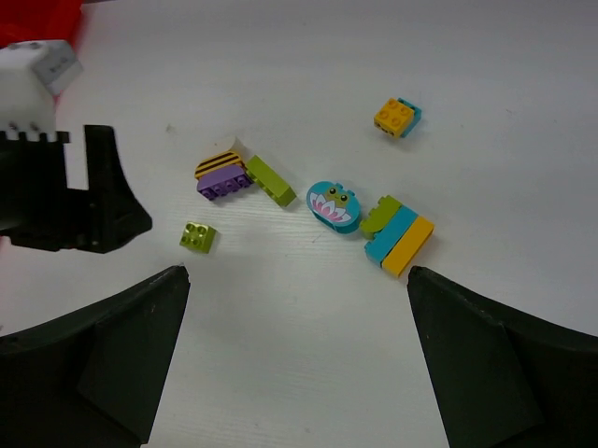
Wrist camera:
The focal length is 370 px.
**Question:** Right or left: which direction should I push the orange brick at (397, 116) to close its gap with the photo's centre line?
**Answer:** left

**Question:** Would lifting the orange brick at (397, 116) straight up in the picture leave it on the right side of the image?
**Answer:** yes

